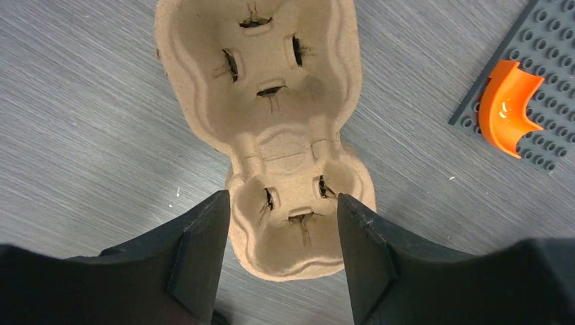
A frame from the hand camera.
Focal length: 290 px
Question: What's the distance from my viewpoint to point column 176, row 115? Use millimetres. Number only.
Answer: 247

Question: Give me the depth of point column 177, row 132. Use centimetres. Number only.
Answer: 25.3

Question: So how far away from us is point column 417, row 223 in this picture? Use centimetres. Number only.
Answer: 31.7

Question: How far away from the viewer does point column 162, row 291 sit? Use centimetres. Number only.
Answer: 6.9

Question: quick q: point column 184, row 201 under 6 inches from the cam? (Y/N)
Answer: N

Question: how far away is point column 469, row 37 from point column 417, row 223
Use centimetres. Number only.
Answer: 18.7

